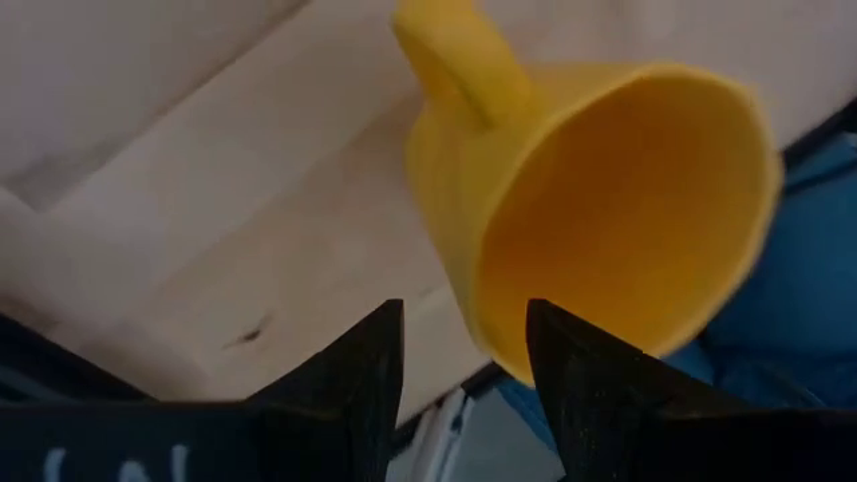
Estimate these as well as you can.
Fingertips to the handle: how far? 59 millimetres
